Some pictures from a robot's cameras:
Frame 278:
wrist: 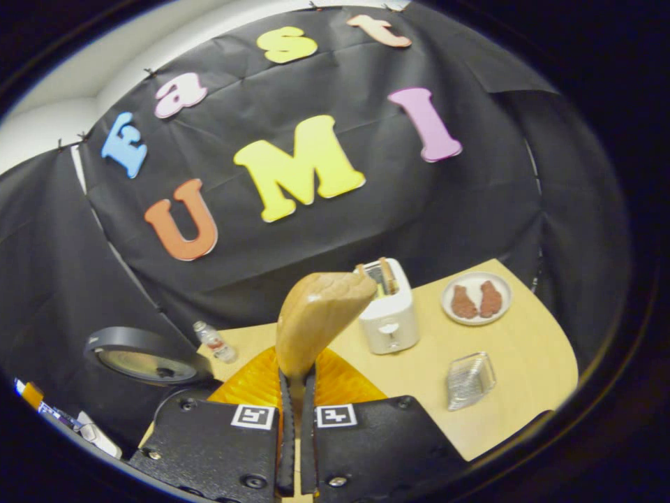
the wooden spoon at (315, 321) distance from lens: 8 centimeters
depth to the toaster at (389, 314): 43 centimeters
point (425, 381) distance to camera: 38 centimeters
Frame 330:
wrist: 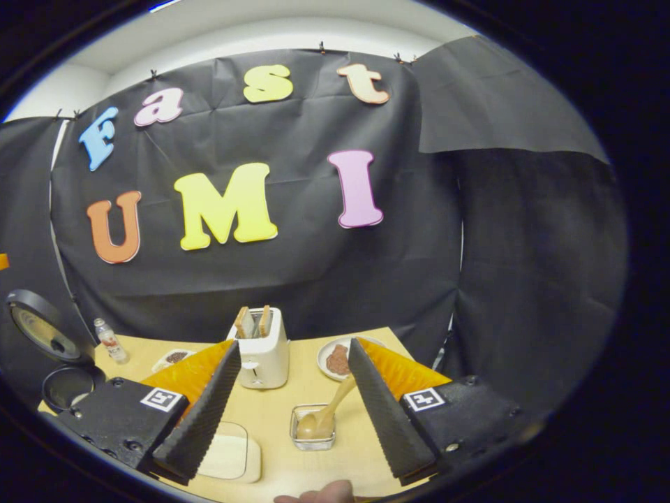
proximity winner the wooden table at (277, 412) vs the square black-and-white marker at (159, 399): the square black-and-white marker
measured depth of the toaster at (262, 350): 42 centimeters
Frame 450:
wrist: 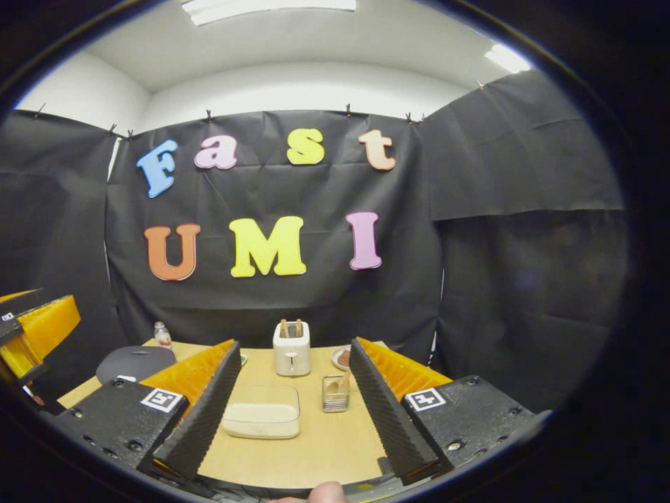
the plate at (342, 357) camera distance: 79 centimeters
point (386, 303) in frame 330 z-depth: 88 centimeters
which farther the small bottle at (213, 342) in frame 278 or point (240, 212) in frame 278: point (240, 212) in frame 278
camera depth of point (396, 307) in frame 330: 89 centimeters
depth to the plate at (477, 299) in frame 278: 52 centimeters
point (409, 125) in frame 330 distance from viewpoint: 84 centimeters
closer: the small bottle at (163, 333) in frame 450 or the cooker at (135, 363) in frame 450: the cooker
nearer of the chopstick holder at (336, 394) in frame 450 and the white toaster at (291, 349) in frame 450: the chopstick holder
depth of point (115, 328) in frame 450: 67 centimeters
